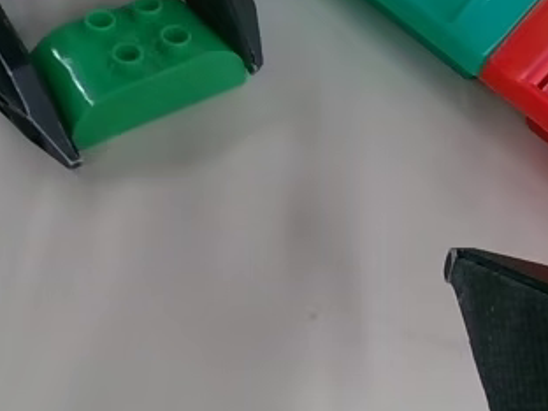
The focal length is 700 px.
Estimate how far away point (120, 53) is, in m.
0.20
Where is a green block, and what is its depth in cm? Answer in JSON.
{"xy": [127, 65], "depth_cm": 19.4}
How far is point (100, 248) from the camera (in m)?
0.19
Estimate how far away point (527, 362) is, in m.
0.08
